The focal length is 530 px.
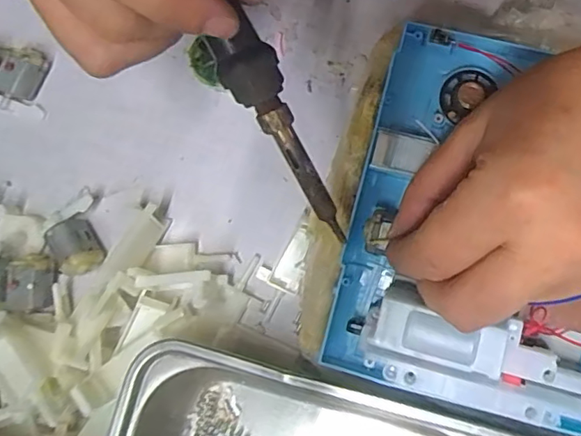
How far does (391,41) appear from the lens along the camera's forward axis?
24.6 cm

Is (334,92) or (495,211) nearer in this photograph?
(495,211)

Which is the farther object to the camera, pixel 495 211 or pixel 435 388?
pixel 435 388

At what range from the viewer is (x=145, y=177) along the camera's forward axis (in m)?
0.314

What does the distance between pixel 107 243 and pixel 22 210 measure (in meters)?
0.053

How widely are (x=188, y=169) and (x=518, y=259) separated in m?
0.200

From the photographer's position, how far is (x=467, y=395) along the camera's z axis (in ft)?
0.706

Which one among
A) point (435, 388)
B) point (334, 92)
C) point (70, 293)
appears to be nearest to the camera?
point (435, 388)

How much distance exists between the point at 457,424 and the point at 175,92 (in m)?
0.227

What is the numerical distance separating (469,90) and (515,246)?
0.324ft

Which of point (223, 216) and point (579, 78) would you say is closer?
point (579, 78)

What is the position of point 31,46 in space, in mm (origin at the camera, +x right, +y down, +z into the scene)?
(-147, -104, 336)

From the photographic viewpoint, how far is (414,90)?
246 mm

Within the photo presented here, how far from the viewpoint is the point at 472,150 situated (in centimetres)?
18.9

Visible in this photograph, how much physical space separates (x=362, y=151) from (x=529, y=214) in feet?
0.347

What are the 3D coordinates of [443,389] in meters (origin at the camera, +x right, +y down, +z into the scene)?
(0.064, 0.070, 0.218)

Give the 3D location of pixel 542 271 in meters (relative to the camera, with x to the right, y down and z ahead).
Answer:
(0.080, 0.017, 0.158)

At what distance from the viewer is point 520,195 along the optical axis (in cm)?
14.9

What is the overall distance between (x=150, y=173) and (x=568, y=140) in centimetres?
22.9

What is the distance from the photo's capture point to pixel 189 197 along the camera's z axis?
309 millimetres

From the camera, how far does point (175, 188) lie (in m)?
0.310

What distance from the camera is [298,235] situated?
292 mm

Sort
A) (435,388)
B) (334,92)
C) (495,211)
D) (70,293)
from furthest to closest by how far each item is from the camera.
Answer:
(70,293) → (334,92) → (435,388) → (495,211)
